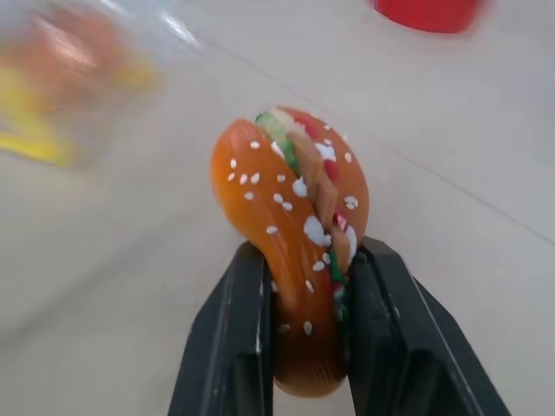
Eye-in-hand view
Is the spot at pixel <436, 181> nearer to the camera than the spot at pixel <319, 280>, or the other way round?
the spot at pixel <319, 280>
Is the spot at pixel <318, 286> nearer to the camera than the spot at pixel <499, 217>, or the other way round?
the spot at pixel <318, 286>
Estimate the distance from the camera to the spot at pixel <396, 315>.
about 5.9 cm
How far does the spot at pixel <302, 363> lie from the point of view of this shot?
about 6.9 cm
